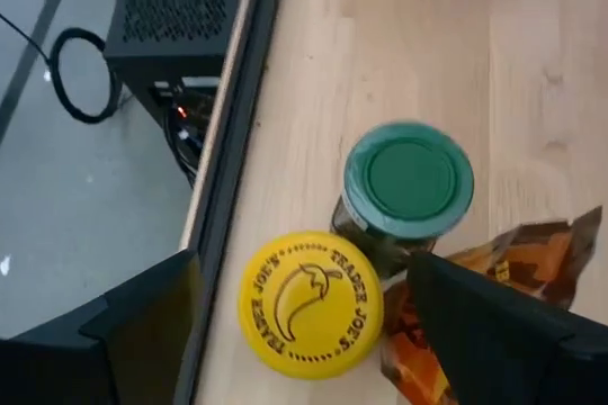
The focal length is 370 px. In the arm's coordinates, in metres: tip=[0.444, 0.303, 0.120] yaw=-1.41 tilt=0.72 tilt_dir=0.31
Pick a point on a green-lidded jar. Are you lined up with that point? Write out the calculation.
Green-lidded jar: at (409, 185)
Spot straight below the gripper: (308, 275)
Offset right in the image ≈ 0.036 m
Offset up in the image ≈ 0.031 m
Image right, in the arm's axes = (cos(yaw), sin(yaw)) = (cos(-1.41), sin(-1.41)) = (0.160, -0.987)
Image up, in the arm's axes = (-sin(yaw), cos(yaw)) = (0.987, 0.160)
Move = offset right × image right + offset up × image up = 0.036 × (0.160, -0.987) + 0.031 × (0.987, 0.160) = (0.036, -0.031) m
New position = tip + move = (0.444, 0.303) + (0.036, -0.031) = (0.480, 0.272) m
Length of the move = √(0.036² + (-0.031)²) = 0.048 m
Lined up (within 0.02 m)? 0.048 ≥ 0.02, so no
